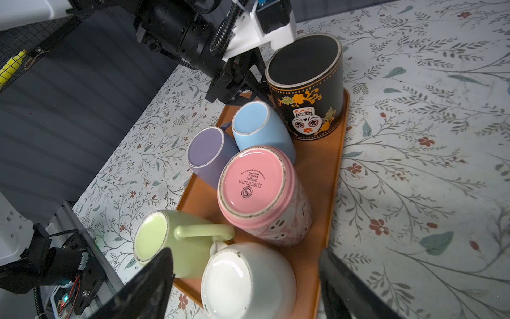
In top-left-origin pixel coordinates, is the y of the white mug at (248, 279) minus the y of the base-up blue mug at (259, 127) negative or positive?
a. negative b. positive
=> b
If the picture were mirrored top-to-bottom, would the pink mug at (263, 200) then sit nearer the bottom edge than the white mug at (248, 279)?
a. no b. yes
=> b
Suppose you list the objects from nearest to farthest relative to the camera. Is the base-up blue mug at (259, 127) listed earlier than the white mug at (248, 279)?
a. yes b. no
=> b
